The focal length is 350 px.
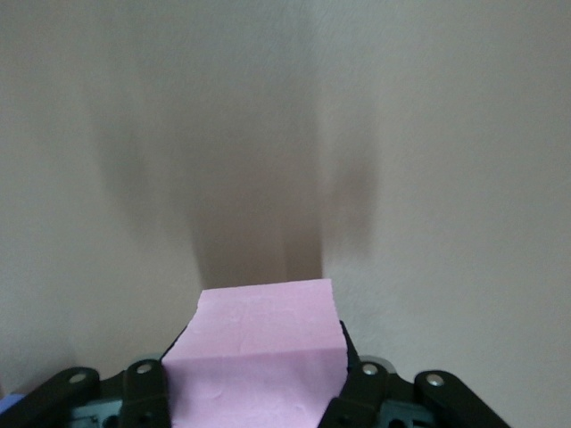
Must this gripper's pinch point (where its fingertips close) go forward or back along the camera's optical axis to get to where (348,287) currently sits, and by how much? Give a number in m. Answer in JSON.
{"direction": "forward", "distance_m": 0.030}

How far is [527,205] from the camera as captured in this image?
18.0 centimetres

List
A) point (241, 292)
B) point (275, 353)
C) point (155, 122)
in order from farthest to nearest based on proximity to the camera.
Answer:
point (155, 122), point (241, 292), point (275, 353)

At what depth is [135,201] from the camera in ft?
0.621

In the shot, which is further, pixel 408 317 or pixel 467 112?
pixel 408 317

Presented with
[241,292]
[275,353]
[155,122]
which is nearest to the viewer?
[275,353]

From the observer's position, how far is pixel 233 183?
18.5cm

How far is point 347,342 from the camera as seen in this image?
13.4cm

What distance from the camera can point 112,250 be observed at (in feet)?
0.644

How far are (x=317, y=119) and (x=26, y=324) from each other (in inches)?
8.33

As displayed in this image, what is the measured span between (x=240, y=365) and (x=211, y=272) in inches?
3.54

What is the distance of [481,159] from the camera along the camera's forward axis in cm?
17.6

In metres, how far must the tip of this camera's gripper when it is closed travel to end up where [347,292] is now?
0.057

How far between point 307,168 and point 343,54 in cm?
5.8

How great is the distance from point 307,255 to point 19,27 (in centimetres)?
18.7

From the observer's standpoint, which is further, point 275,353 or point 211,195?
point 211,195

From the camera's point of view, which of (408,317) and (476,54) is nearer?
(476,54)

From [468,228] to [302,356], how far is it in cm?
12.3

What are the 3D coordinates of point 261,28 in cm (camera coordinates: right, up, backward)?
(-1.3, 9.2, -16.7)

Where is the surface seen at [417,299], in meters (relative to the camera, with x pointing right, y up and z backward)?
(0.072, -0.046, -0.194)

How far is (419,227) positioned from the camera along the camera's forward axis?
18.5 cm

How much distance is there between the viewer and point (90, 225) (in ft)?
0.635

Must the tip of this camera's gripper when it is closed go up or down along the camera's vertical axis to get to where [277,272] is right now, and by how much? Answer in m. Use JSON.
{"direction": "up", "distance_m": 0.032}

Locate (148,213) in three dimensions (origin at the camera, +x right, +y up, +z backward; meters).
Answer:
(-0.077, 0.002, -0.190)

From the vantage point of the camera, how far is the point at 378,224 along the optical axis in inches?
7.31

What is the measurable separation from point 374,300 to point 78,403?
0.478ft

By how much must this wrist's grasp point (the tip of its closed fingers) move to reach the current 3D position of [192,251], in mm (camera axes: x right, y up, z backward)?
(-44, 43, -30)
